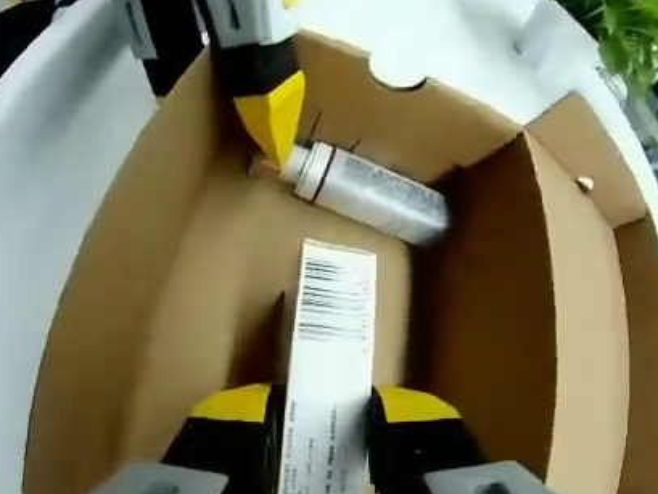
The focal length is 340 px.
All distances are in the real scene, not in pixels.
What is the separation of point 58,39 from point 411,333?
37.6 cm

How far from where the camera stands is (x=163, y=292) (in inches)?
5.95

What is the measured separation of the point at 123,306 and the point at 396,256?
0.498 feet

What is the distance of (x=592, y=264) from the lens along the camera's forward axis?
0.149m

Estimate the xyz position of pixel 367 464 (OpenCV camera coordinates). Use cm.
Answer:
(1.3, 6.8, 9.1)

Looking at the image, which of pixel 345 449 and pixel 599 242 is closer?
pixel 345 449

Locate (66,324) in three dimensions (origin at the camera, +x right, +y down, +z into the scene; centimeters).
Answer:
(-7.1, 2.2, 7.1)

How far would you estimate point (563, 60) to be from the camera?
390mm

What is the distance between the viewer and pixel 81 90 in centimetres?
18.1

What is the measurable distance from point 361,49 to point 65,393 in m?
0.175

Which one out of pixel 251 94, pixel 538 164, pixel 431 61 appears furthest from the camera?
pixel 431 61

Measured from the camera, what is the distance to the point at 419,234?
0.635ft

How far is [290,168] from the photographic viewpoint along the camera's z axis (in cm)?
18.1

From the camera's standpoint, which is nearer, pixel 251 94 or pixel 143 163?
pixel 143 163

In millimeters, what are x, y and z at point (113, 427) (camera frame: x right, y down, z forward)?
(-93, 81, 112)

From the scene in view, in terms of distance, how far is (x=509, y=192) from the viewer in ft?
0.506

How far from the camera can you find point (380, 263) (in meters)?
0.199

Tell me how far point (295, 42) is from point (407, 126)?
0.071 metres

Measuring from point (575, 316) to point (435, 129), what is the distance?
0.114 m

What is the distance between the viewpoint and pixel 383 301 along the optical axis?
7.45 inches

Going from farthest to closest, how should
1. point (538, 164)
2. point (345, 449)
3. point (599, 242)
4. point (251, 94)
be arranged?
point (599, 242) > point (538, 164) > point (251, 94) > point (345, 449)

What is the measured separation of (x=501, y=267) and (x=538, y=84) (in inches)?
17.82
